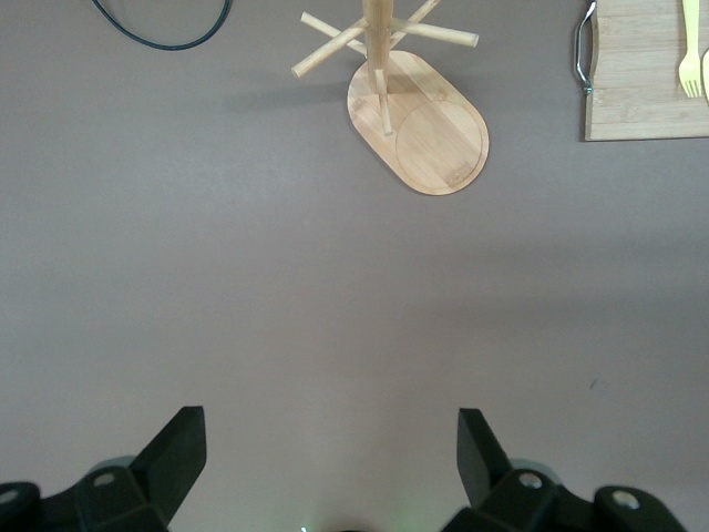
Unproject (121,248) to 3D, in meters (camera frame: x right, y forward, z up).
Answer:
(-0.359, 0.648, 0.033)

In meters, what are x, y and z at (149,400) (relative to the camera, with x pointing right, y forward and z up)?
(-0.336, 0.685, -0.209)

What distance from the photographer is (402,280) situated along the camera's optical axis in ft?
2.097

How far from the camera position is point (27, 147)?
629 mm

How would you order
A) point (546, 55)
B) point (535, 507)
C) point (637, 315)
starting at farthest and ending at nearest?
point (637, 315)
point (546, 55)
point (535, 507)

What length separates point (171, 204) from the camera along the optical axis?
24.99 inches

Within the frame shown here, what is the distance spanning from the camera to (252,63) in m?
0.600

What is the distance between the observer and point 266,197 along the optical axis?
24.72 inches

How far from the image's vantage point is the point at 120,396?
2.250ft

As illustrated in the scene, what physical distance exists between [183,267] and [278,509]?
0.426 meters

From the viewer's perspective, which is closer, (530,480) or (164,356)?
(530,480)

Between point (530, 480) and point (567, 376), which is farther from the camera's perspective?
point (567, 376)

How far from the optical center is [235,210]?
63.2 centimetres

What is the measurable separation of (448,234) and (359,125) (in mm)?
199

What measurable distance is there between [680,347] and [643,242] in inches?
6.83

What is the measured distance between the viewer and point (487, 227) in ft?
2.041

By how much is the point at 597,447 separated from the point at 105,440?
79.1 cm
